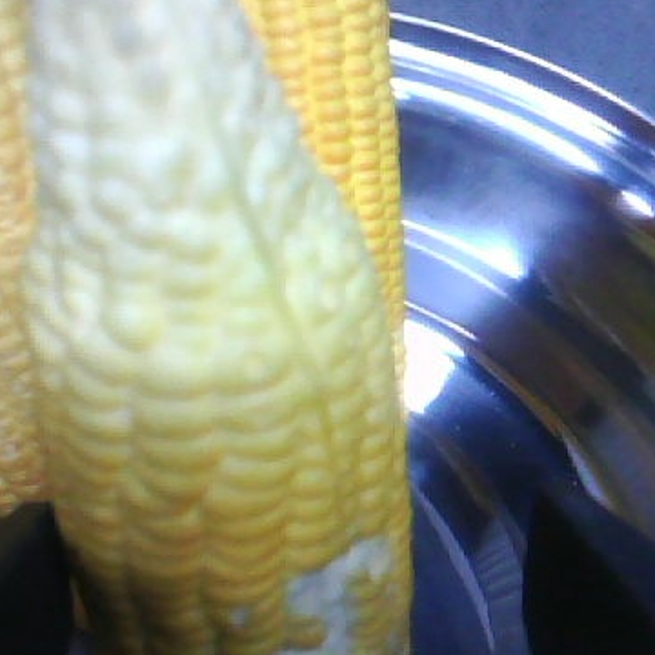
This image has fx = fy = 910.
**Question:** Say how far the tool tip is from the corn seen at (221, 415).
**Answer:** 39 mm away.

